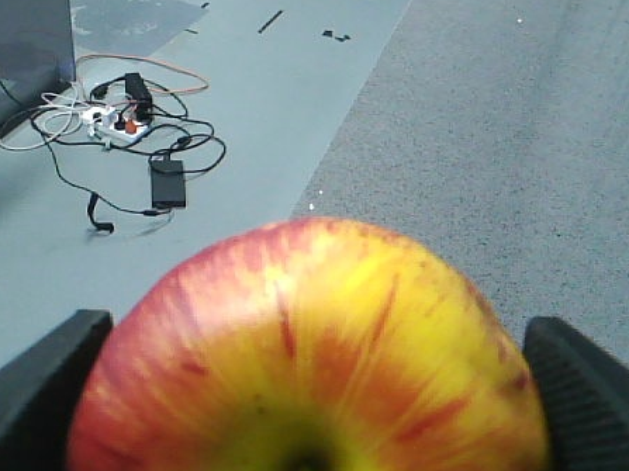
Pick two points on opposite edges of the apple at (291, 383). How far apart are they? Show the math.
Physical size ~ 6.5 cm
Edge pixels: (86, 383), (534, 383)
Apparent size = 534 - 86 = 448 px
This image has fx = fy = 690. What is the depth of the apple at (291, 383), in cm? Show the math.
Depth = focal length * physical size / apparent size = 690 * 6.5 / 448 = 10.0 cm
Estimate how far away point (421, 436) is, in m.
0.091
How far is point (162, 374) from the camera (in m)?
0.095
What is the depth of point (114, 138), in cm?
229.2
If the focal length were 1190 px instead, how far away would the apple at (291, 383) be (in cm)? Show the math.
Depth = focal length * physical size / apparent size = 1190 * 6.5 / 448 = 17.3 cm
